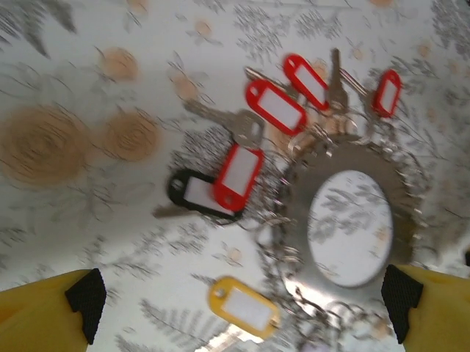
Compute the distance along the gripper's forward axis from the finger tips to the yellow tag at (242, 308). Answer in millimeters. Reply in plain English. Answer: Looks like 49 millimetres.
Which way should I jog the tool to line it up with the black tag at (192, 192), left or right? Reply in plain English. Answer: That's left.
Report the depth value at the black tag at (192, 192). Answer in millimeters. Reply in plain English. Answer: About 165 millimetres from the camera.
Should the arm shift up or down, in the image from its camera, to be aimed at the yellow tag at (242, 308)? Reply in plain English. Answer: Go down.
